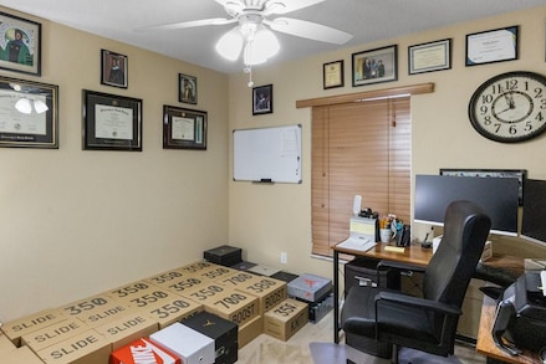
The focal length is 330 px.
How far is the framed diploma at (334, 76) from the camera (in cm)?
306.1
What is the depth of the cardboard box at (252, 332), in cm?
245.7
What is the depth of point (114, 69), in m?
2.75
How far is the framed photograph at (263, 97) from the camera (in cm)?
355.7
